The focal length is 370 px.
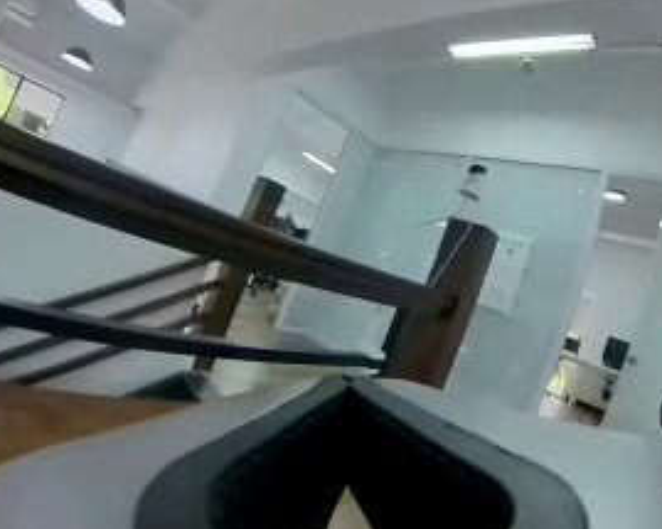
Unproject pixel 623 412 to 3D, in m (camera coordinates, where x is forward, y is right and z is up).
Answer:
(2.619, 2.415, -1.338)

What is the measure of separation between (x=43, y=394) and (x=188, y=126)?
154.43 inches

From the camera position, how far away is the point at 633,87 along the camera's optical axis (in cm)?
227.2

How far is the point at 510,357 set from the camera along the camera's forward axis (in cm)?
278.4

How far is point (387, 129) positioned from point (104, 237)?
10.496ft

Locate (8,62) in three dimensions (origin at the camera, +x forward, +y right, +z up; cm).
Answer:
(403.9, -491.5, 279.4)

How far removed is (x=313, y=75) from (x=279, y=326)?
2.581 meters

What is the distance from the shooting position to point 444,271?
1.223 metres

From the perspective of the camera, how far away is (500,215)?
3016mm

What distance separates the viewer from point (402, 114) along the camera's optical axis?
386.6 centimetres

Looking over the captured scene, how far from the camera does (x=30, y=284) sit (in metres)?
1.565

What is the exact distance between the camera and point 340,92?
356.4cm

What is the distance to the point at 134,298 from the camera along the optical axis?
76.32 inches

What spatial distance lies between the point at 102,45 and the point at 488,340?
6.461 m

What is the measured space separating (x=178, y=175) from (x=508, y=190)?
3195 millimetres

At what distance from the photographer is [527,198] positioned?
2.869 metres

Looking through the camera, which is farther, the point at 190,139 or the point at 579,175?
the point at 190,139

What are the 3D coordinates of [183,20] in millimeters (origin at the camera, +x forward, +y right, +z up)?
(4209, -2075, 3263)

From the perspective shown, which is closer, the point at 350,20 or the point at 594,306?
the point at 350,20

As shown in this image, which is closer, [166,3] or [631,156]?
[631,156]

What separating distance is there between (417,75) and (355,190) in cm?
152.8

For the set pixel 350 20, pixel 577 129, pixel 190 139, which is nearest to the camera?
pixel 350 20

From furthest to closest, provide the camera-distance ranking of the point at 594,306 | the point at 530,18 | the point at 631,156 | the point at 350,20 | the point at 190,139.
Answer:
the point at 594,306, the point at 190,139, the point at 631,156, the point at 350,20, the point at 530,18
